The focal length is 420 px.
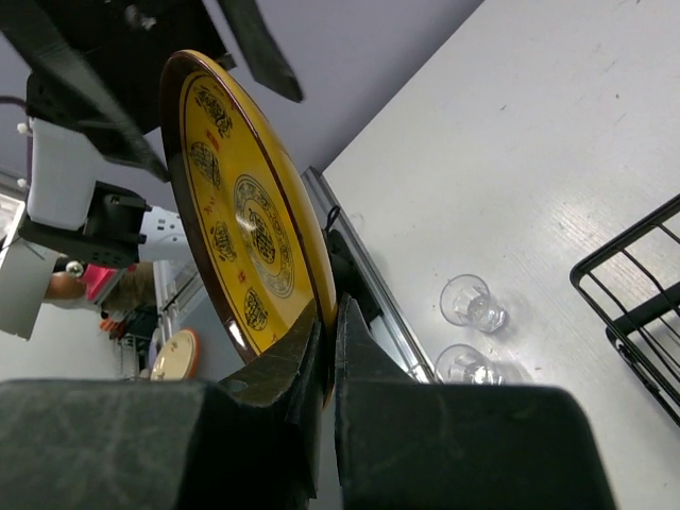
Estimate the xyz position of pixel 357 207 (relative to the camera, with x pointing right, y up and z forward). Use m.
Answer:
(0.017, 0.083, 0.770)

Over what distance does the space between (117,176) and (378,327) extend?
0.529 m

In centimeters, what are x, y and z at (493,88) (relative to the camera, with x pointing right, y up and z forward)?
(23.3, 26.3, 66.4)

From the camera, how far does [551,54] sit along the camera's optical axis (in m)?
0.616

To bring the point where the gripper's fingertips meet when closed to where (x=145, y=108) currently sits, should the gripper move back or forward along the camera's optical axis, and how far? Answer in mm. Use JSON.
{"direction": "forward", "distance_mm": 93}

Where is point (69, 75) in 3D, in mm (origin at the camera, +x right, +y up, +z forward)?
(-127, 81, 188)

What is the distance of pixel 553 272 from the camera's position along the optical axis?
50.7 cm

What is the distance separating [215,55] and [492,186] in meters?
0.452

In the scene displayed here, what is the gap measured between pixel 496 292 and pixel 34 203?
515 mm

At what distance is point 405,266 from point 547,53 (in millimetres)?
385

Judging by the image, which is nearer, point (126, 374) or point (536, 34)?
point (536, 34)

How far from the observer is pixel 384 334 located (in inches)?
24.89

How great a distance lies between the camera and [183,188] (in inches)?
8.93

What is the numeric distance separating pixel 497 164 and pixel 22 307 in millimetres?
974

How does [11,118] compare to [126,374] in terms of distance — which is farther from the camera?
[126,374]

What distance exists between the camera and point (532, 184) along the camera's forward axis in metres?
0.564

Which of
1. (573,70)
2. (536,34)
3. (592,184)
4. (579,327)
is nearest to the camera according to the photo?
(579,327)

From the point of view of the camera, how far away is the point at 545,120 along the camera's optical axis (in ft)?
1.918

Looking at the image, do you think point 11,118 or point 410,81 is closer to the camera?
point 11,118

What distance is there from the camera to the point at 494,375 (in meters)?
0.508

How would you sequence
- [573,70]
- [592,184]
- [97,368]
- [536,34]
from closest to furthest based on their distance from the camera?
[592,184], [573,70], [536,34], [97,368]

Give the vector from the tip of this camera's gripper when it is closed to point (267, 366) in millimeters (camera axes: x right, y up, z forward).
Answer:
(-11, -4, -65)

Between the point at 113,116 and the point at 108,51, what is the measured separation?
0.205 ft

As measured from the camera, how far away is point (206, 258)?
0.777 ft

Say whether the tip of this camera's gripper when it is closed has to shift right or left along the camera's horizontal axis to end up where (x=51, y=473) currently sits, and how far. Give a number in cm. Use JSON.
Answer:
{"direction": "left", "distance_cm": 1.6}

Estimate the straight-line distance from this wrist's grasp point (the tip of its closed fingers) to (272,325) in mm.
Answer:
70

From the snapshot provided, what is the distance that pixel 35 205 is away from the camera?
1.211 ft
